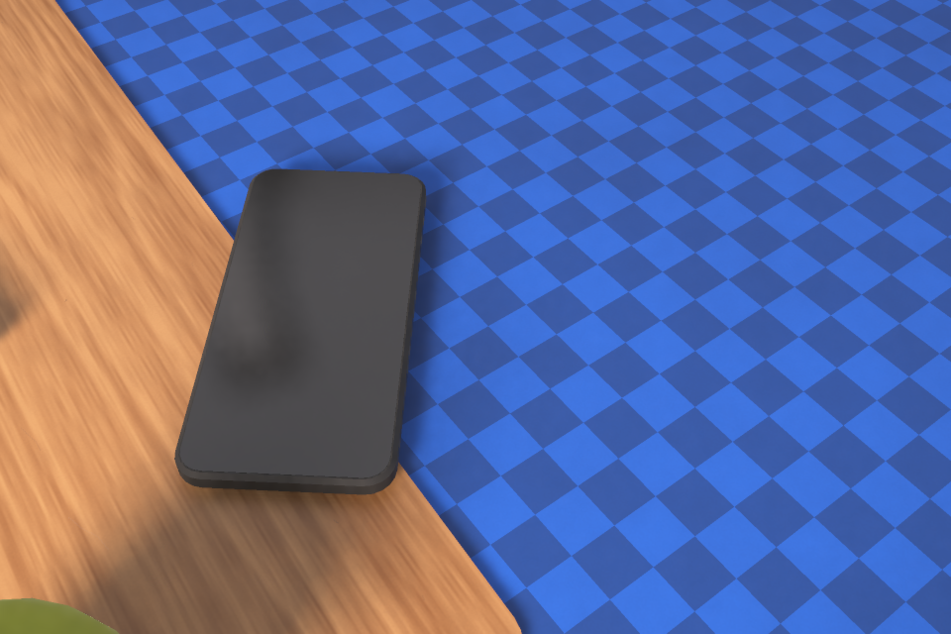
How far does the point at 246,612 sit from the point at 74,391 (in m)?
0.104

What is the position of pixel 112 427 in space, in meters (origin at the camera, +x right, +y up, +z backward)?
(-0.119, -0.036, -0.332)

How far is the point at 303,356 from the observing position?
343 millimetres

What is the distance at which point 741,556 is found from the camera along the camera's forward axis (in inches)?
12.13

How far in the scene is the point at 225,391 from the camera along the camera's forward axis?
33.2 centimetres

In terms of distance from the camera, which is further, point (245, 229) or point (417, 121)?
point (417, 121)

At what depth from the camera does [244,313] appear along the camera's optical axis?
0.355 metres

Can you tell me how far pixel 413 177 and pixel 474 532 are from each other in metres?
0.154

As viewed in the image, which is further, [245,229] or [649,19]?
[649,19]

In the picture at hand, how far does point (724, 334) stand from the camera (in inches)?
14.41

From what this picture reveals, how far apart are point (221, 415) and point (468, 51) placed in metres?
0.232

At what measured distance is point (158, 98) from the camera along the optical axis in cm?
45.0

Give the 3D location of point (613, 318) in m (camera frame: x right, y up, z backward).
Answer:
(0.051, -0.001, -0.370)

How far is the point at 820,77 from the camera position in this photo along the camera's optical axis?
46.9 cm

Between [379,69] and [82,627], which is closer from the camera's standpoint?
[82,627]

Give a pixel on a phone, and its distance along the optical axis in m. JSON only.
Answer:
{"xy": [309, 338], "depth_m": 0.348}

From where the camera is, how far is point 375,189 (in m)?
0.398

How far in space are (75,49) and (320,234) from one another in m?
0.181
